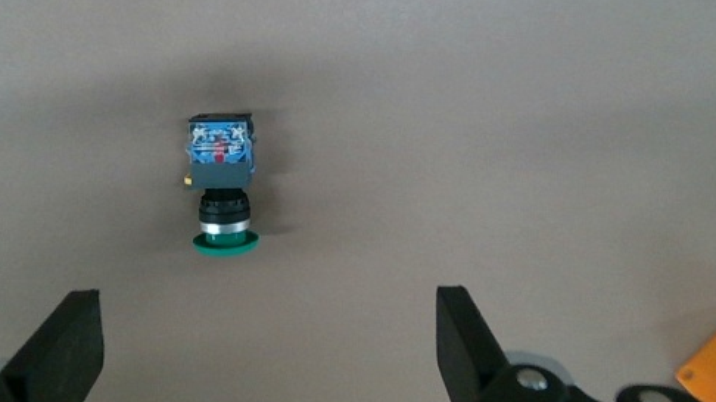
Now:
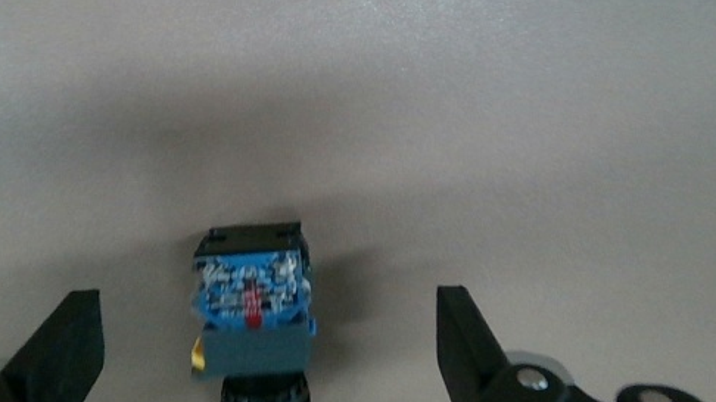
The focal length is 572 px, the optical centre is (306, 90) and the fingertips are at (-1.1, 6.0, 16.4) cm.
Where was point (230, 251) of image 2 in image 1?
[208, 120]
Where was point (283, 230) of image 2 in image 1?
[240, 115]
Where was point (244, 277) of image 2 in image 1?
[215, 134]
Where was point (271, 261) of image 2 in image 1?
[230, 126]
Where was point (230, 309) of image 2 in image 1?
[206, 151]
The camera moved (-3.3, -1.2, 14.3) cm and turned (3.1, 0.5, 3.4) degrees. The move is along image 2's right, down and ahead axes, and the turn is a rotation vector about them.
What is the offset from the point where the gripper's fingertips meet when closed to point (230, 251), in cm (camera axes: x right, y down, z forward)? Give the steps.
Same point in image 1: (208, 120)
Lens distortion: small
Corrected for the turn = (208, 120) rotated by (-3.1, -0.5, -3.4) degrees = (205, 157)
Shift in y = 157 - 251 = -94 px
Pixels from centre = 157 - 90 = 67 px
Depth = (focal length × move down - pixels from centre × move ahead) / shift = (572 × (-1.2) - 67 × 14.3) / (-94) = (-686.4 - 958.1) / (-94) = -1644.5 / (-94) = 17.5 cm
Right of the camera = (x - centre x) × depth / focal length = (230 - 306) × 17.5 / 572 = -2.3 cm
Down from the camera = (y - centre y) × depth / focal length = (251 - 90) × 17.5 / 572 = 4.9 cm
Offset = (right, down, depth) - fingertips = (-2.3, 4.9, 17.5) - (-1.1, 6.0, 16.4) = (-1.2, -1.1, 1.1) cm
Between the fingers? maybe
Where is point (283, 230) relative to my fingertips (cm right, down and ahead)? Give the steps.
Same point in image 1: (240, 115)
Lens distortion: small
Corrected for the turn = (240, 115) rotated by (-3.1, -0.5, -3.4) degrees = (237, 150)
Shift in y = 150 - 230 = -80 px
Pixels from centre = 150 - 90 = 60 px
Depth = (focal length × move down - pixels from centre × move ahead) / shift = (572 × (-1.2) - 60 × 14.3) / (-80) = (-686.4 - 858) / (-80) = -1544.4 / (-80) = 19.3 cm
Right of the camera = (x - centre x) × depth / focal length = (283 - 306) × 19.3 / 572 = -0.8 cm
Down from the camera = (y - centre y) × depth / focal length = (230 - 90) × 19.3 / 572 = 4.7 cm
Offset = (right, down, depth) - fingertips = (-0.8, 4.7, 19.3) - (-1.1, 6.0, 16.4) = (0.3, -1.3, 2.9) cm
Between the fingers? no
